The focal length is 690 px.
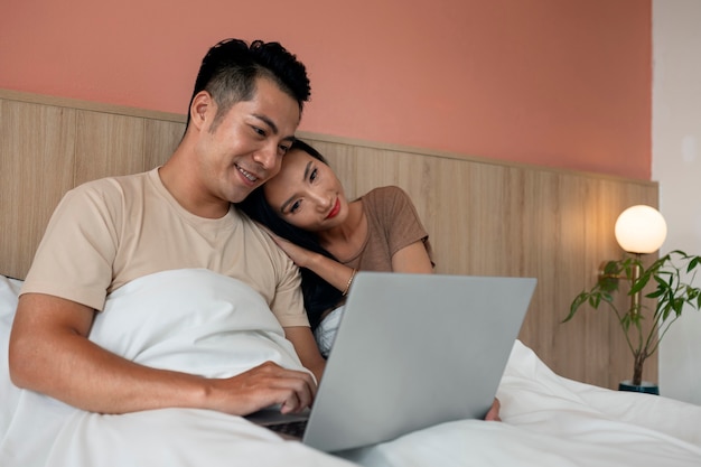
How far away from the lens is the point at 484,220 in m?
2.32

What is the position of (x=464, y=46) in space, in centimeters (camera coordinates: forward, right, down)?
(240, 39, -65)

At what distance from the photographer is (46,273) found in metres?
1.13

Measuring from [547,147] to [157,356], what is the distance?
1859mm

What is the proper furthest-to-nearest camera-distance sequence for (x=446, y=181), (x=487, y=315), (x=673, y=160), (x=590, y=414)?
(x=673, y=160) → (x=446, y=181) → (x=590, y=414) → (x=487, y=315)

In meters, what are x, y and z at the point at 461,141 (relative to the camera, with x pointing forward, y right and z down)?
(2.37, 0.38, -0.32)

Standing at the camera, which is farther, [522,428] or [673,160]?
[673,160]

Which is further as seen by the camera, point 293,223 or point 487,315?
point 293,223

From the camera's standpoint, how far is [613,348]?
8.74 feet

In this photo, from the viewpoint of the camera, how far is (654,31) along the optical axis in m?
2.91

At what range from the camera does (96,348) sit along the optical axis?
108 centimetres

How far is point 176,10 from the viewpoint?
1.76 meters

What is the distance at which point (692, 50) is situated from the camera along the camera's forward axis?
2766 mm

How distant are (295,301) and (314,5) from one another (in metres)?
0.94

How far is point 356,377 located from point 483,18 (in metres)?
1.90

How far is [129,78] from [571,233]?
1661mm

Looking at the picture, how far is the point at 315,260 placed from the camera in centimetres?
165

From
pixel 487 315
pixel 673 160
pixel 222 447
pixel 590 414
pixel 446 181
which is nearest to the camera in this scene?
pixel 222 447

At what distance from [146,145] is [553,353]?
1.60 meters

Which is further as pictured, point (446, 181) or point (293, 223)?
point (446, 181)

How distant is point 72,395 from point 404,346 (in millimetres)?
529

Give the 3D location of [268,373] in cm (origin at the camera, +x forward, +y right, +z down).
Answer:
(107, -13, 22)

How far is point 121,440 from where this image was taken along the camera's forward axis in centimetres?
93
